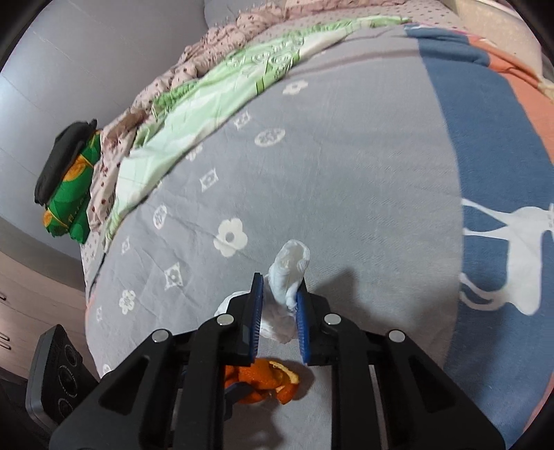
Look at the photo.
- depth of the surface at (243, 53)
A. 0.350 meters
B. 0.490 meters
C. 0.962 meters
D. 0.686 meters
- B
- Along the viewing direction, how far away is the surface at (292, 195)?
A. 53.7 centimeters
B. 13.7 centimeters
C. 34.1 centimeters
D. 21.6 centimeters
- D
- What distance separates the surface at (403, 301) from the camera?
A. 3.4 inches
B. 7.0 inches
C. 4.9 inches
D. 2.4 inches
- C
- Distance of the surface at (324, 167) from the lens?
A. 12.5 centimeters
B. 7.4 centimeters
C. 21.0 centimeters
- C
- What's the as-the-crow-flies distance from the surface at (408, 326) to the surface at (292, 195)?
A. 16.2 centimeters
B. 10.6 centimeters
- A
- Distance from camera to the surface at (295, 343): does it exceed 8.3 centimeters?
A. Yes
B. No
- A
